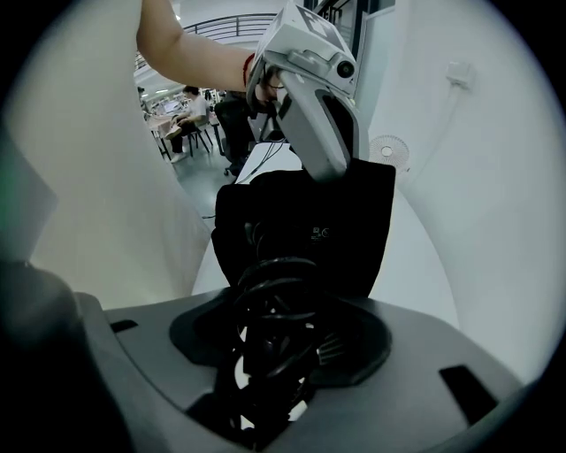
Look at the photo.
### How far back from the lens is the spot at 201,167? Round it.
74 inches

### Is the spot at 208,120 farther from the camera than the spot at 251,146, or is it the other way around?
the spot at 208,120

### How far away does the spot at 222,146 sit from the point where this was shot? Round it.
46 inches

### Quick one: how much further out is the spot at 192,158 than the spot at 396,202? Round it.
67 inches

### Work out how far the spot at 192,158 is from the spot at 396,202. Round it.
114 inches

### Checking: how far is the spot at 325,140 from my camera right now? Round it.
3 inches

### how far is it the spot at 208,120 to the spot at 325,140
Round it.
118 inches

